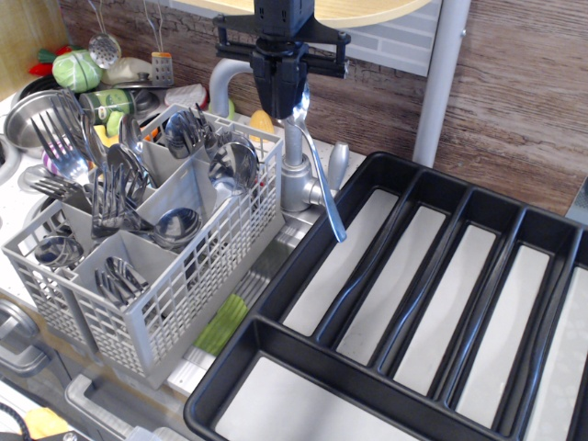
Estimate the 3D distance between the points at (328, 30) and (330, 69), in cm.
2.6
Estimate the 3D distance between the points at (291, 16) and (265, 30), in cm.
2.3
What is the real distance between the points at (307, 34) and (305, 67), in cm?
2.4
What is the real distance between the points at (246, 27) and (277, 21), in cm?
2.9
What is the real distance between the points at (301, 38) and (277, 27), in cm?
1.8
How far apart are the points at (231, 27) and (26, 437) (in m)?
0.290
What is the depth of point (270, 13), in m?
0.380
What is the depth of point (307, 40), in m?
0.385
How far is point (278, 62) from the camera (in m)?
0.409
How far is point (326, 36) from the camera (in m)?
0.386
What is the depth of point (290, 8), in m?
0.373
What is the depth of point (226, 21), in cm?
40.6
